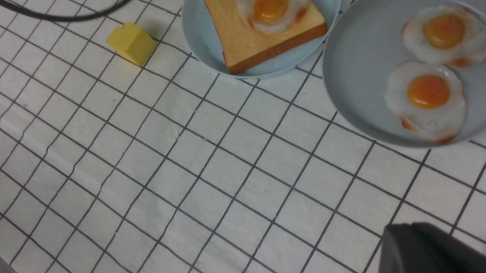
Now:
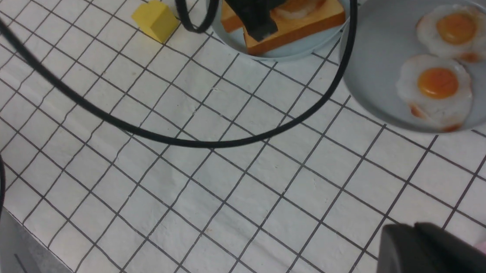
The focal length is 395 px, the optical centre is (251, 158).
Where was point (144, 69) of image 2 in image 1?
[124, 95]
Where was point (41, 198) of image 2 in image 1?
[27, 238]
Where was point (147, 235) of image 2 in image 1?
[136, 272]
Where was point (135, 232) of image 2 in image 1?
[124, 270]
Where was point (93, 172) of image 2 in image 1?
[78, 207]
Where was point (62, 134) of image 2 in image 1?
[44, 169]
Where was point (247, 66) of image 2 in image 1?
[229, 85]
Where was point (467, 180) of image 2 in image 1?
[466, 194]
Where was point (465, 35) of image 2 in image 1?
[454, 39]
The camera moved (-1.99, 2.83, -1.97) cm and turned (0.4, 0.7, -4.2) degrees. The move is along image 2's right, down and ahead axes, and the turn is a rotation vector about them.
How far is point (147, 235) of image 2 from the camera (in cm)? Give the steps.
In image 1: (136, 272)
Lens distortion: small
With the camera's turn undone = (136, 272) rotated by (-0.4, -0.7, 4.2) degrees = (122, 266)
Parallax in y = 266 − 235 = 31 px
Pixels from centre = 266 − 158 = 108 px
Depth = (focal length × move down − pixels from centre × move ahead) / parallax = (395 × 2.83 − 108 × (-1.97)) / 31 = (1117.85 − (-212.76)) / 31 = 1330.61 / 31 = 42.9 cm
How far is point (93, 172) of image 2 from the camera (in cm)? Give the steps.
In image 1: (78, 207)
Lens distortion: small
With the camera's turn undone = (78, 207) rotated by (-0.4, -0.7, 4.2) degrees = (69, 197)
Parallax in y = 197 − 172 = 25 px
Pixels from centre = 197 − 158 = 39 px
Depth = (focal length × move down − pixels from centre × move ahead) / parallax = (395 × 2.83 − 39 × (-1.97)) / 25 = (1117.85 − (-76.83)) / 25 = 1194.68 / 25 = 47.8 cm
